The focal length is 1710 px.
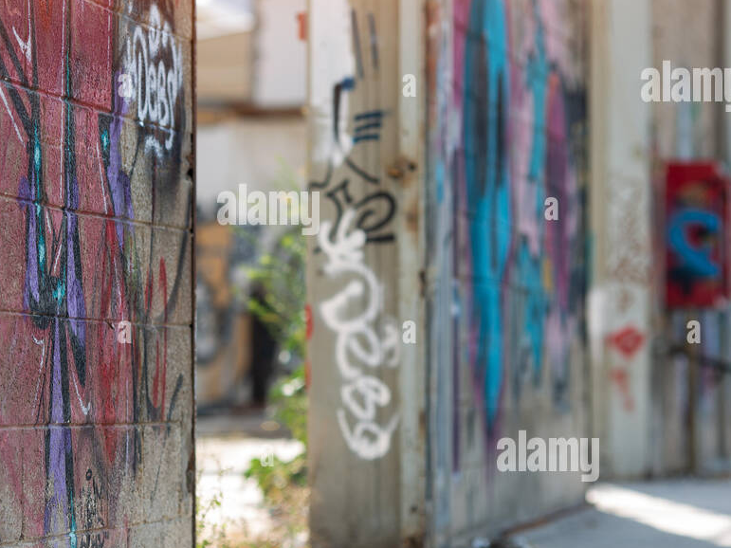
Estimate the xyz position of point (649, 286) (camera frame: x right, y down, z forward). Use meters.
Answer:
(2.43, 0.11, 14.81)

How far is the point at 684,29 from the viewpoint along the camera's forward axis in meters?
16.5

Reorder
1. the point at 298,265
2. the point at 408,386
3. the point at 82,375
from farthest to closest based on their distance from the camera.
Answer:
the point at 298,265, the point at 408,386, the point at 82,375

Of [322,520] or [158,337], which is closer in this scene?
[158,337]

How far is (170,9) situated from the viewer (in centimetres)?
599

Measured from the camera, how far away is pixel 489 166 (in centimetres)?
960

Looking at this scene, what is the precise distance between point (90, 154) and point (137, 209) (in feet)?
1.36

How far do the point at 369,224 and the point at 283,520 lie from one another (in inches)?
79.7

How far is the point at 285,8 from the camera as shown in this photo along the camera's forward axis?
1025 inches

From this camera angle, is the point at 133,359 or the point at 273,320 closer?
the point at 133,359

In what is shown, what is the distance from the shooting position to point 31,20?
4.91 meters

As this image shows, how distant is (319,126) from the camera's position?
8290 mm

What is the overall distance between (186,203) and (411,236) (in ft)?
7.11

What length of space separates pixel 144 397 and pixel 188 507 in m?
0.60

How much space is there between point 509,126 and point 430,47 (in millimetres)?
1884

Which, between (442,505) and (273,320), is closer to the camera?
(442,505)

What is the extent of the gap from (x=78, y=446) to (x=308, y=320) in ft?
10.4

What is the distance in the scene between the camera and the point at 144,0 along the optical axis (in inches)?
227

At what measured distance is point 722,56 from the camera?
18.7m

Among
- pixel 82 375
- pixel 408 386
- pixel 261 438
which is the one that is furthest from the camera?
pixel 261 438

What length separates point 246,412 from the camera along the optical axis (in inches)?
888

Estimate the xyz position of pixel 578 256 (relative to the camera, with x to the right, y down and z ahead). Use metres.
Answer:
(1.51, -0.12, 12.25)

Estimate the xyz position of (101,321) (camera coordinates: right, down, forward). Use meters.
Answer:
(-0.83, 0.15, 5.38)
